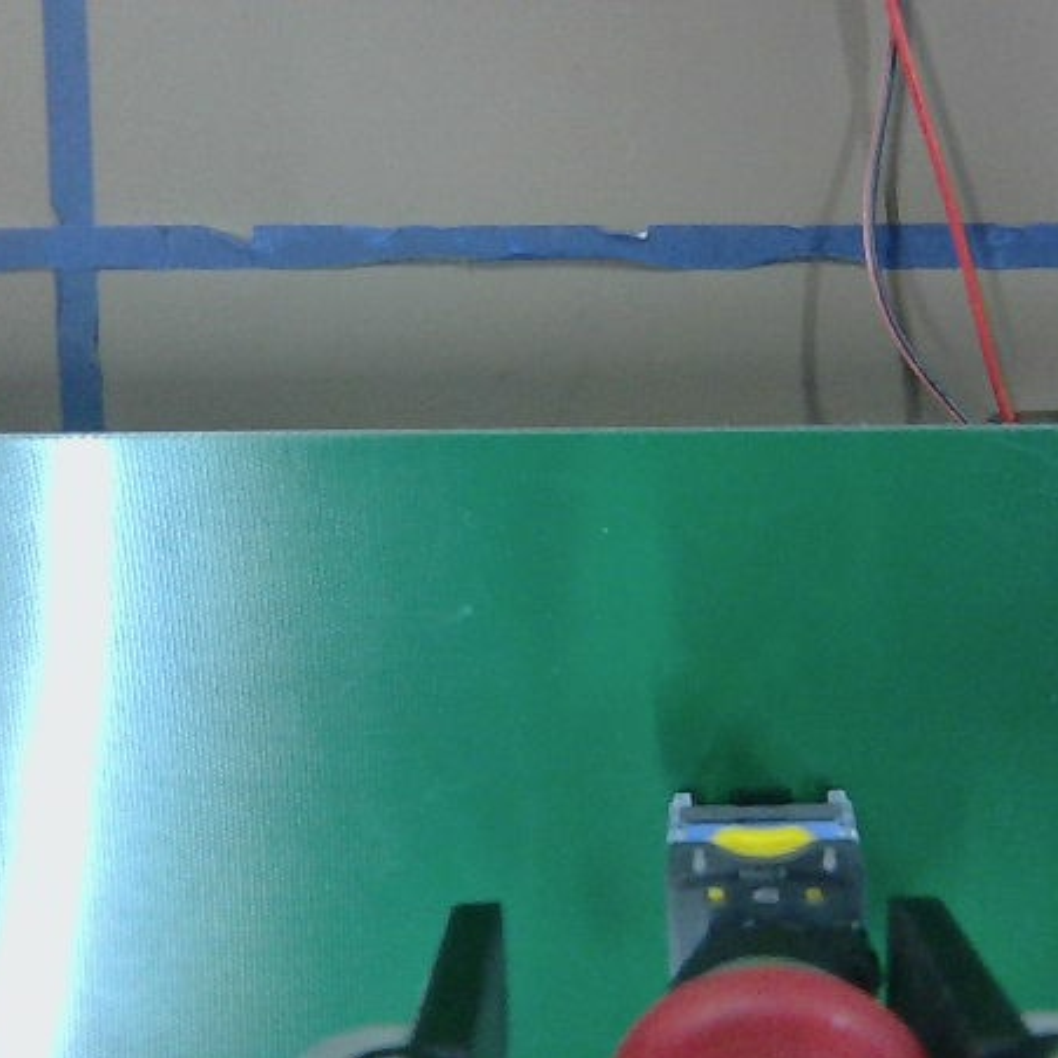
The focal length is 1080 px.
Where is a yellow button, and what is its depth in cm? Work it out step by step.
Location: (756, 843)
Endpoints: (714, 843), (810, 843)
Span in pixels = 810 - 714 = 96 px
Actual span: about 1.5 cm
Distance = focal length * actual span / span in pixels = 1080 * 1.5 / 96 = 16.9 cm
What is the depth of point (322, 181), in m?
0.245
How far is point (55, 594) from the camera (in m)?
0.190
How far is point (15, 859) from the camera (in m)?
0.196
